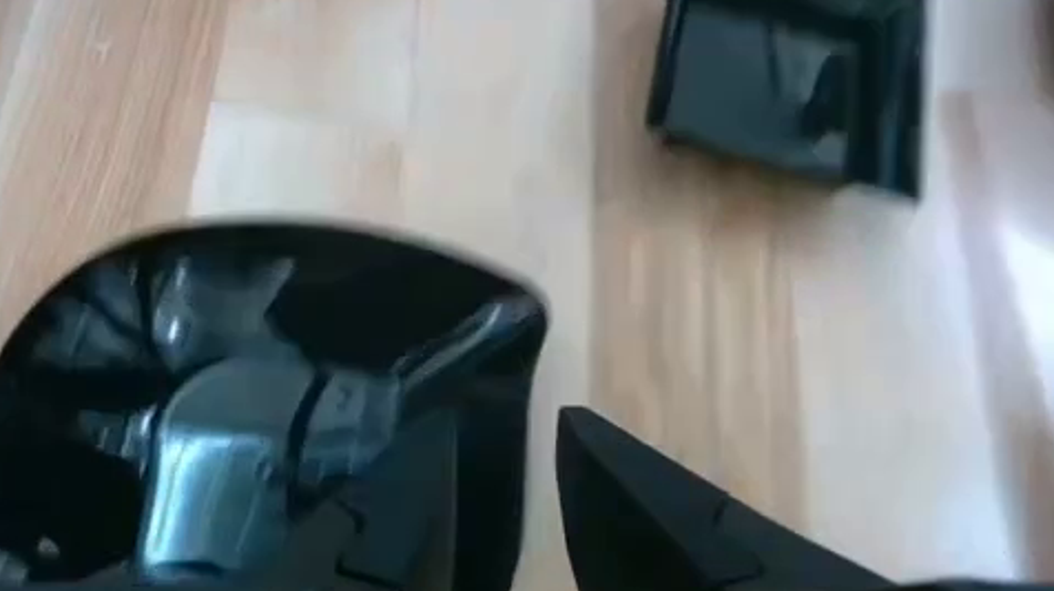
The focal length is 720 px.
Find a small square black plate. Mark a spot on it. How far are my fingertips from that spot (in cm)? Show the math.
Where the fingertips would meet: at (511, 445), depth ≈ 11.0 cm
Small square black plate: at (787, 78), depth ≈ 16.8 cm
Forward = object depth - fingertip depth = 16.8 - 11.0 = 5.8 cm
Right of the fingertips ≈ 7.1 cm
Down from the fingertips ≈ -7.6 cm
Distance = √(forward² + right² + down²) = √(5.8² + 7.1² + (-7.6)²) = 11.9 cm
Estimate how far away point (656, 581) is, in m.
0.069
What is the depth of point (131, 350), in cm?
11.9
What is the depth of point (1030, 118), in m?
0.183
